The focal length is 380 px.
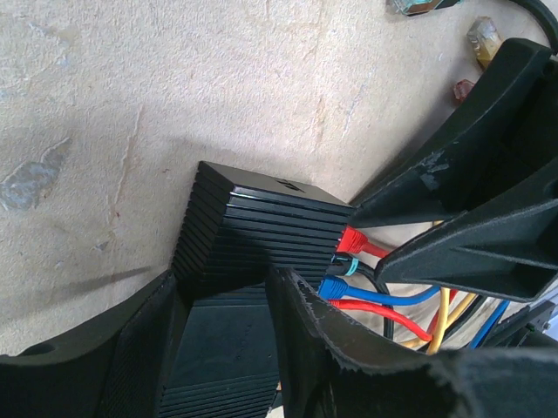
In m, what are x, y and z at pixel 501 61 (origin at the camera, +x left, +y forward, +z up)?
(-0.110, 0.193, 0.073)

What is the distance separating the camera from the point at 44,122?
0.109m

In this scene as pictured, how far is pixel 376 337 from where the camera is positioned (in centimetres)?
8.7

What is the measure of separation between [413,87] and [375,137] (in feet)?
0.115

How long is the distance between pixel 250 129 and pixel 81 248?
0.080m

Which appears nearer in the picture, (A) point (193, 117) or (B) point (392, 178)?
(A) point (193, 117)

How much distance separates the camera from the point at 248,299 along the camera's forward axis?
153 mm

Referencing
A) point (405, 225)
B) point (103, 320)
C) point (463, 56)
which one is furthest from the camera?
point (405, 225)

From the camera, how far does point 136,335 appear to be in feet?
0.283

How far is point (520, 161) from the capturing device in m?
0.199

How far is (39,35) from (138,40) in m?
0.028

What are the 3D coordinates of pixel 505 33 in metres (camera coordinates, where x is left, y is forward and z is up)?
(-0.140, 0.242, 0.109)

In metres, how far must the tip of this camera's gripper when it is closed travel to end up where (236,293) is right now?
0.008

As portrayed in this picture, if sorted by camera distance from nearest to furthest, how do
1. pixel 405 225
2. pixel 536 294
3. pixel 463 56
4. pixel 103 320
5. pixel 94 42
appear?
pixel 103 320 < pixel 94 42 < pixel 536 294 < pixel 463 56 < pixel 405 225

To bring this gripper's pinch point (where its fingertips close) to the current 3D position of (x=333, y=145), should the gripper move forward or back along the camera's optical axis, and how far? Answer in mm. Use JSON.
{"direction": "forward", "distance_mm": 42}

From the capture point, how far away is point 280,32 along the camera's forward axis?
0.147m

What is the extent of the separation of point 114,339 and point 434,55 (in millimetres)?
210

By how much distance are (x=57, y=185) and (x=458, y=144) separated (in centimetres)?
18.4

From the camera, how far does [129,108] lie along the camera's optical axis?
0.123 meters

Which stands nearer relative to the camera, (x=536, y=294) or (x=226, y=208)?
(x=226, y=208)

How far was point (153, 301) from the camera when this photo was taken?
106 mm

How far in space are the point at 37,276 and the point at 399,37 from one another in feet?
0.625

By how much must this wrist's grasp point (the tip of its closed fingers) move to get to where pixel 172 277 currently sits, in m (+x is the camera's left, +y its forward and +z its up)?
(0.019, -0.014, 0.001)

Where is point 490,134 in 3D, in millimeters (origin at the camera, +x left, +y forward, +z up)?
(-108, 201, 38)

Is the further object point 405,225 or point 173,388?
point 405,225

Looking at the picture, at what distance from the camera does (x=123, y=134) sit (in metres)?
0.125

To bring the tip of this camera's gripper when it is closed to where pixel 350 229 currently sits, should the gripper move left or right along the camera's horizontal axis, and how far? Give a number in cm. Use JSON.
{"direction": "right", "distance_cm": 5.6}
